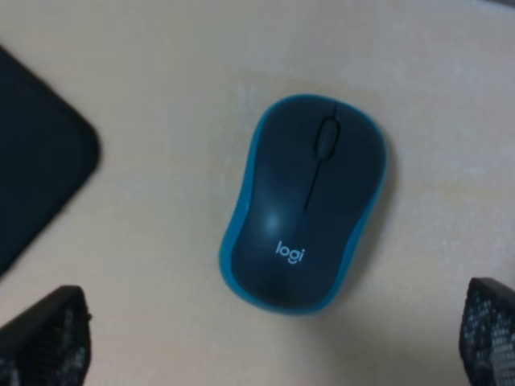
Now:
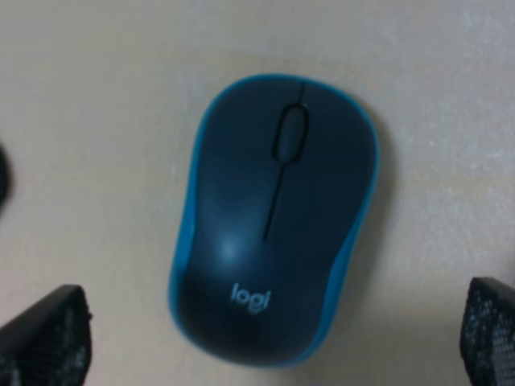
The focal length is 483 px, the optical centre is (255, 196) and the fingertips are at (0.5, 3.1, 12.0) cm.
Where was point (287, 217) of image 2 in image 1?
[321, 197]
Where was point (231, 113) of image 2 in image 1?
[283, 119]
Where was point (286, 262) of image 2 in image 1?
[318, 229]
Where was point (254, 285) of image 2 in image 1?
[293, 243]
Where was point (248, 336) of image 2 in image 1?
[284, 282]
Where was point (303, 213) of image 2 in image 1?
[333, 195]
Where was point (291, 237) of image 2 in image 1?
[323, 211]
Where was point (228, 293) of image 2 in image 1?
[274, 247]
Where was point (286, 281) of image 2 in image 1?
[316, 243]
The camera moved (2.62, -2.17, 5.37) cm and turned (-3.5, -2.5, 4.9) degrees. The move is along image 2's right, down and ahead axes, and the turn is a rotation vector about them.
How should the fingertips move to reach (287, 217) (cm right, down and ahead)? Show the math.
Match in image 1: (321, 197)
Lens distortion: small
Without the rotation = (321, 197) rotated by (3.5, 2.5, -4.9) degrees = (341, 161)
Parallax in y = 161 − 217 = -56 px
Pixels from centre = 161 − 196 = -35 px
Depth = (focal length × move down − pixels from centre × move ahead) ÷ parallax = (483 × (-2.17) − (-35) × 5.37) ÷ (-56) = (-1048.11 − (-187.95)) ÷ (-56) = -860.16 ÷ (-56) = 15.4 cm
Right of the camera = (x − centre x) × depth ÷ focal length = (287 − 255) × 15.4 ÷ 483 = 1.0 cm
Down from the camera = (y − centre y) × depth ÷ focal length = (217 − 196) × 15.4 ÷ 483 = 0.7 cm
From the fingertips = (right, down, depth) − fingertips = (1.0, 0.7, 15.4) − (0.5, 3.1, 12.0) = (0.5, -2.4, 3.4) cm
If I closed now, would that point be between the fingertips? no
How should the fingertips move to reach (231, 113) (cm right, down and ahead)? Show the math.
Match in image 1: (283, 119)
Lens distortion: small
Without the rotation = (283, 119) rotated by (3.5, 2.5, -4.9) degrees = (297, 85)
Parallax in x = 297 − 231 = 66 px
Pixels from centre = 297 − 255 = 42 px
Depth = (focal length × move right − pixels from centre × move ahead) ÷ parallax = (483 × 2.62 − 42 × 5.37) ÷ 66 = (1265.46 − 225.54) ÷ 66 = 1039.92 ÷ 66 = 15.8 cm
Right of the camera = (x − centre x) × depth ÷ focal length = (231 − 255) × 15.8 ÷ 483 = -0.8 cm
Down from the camera = (y − centre y) × depth ÷ focal length = (113 − 196) × 15.8 ÷ 483 = -2.7 cm
From the fingertips = (right, down, depth) − fingertips = (-0.8, -2.7, 15.8) − (0.5, 3.1, 12.0) = (-1.3, -5.8, 3.8) cm
If I closed now, would that point be between the fingertips? no
